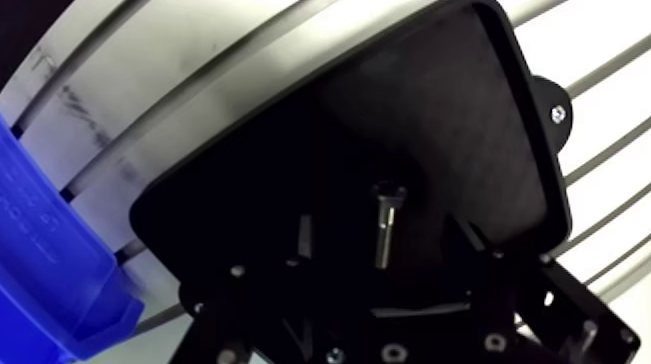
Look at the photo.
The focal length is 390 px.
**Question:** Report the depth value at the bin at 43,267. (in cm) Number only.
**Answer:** 14.9

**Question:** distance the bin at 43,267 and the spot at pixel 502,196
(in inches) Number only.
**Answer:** 9.4

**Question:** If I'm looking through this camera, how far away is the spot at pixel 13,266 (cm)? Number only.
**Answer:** 13.2

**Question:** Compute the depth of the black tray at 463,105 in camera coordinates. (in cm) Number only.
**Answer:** 16.7

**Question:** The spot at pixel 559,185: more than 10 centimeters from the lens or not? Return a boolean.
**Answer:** True

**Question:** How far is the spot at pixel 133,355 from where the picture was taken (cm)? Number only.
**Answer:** 24.4

